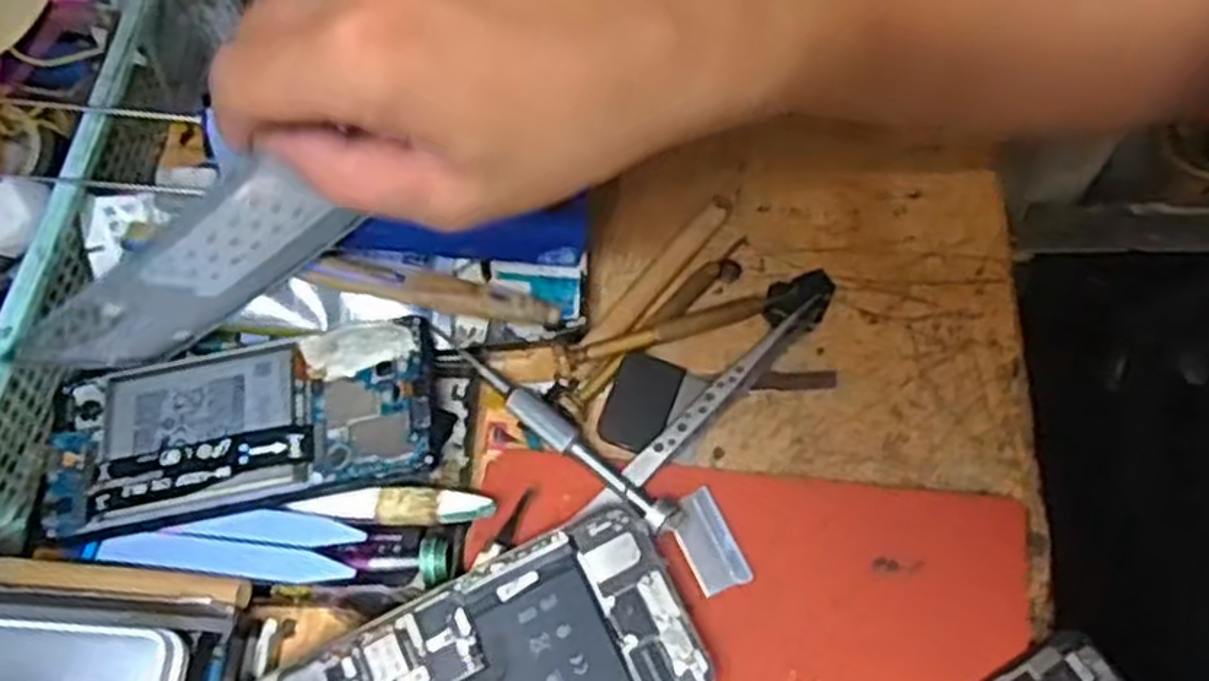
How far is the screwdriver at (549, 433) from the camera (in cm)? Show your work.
Opposite edges: (434, 333), (677, 525)
Physical size across the view ~ 12.1 cm
Size in pixels = sqrt((677 - 434)**2 + (525 - 333)**2) = 310 px
Focal length ~ 1010 px
Depth = focal length * physical size / size in pixels = 1010 * 12.1 / 310 = 39.4 cm
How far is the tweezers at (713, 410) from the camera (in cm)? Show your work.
Opposite edges: (592, 510), (821, 296)
Physical size across the view ~ 12.5 cm
Size in pixels = sqrt((821 - 592)**2 + (510 - 296)**2) = 313 px
Depth = focal length * physical size / size in pixels = 1010 * 12.5 / 313 = 40.3 cm
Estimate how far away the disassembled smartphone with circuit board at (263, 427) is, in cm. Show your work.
Opposite edges: (47, 465), (433, 390)
Physical size across the view ~ 15.7 cm
Size in pixels = sqrt((433 - 47)**2 + (465 - 390)**2) = 393 px
Depth = focal length * physical size / size in pixels = 1010 * 15.7 / 393 = 40.3 cm
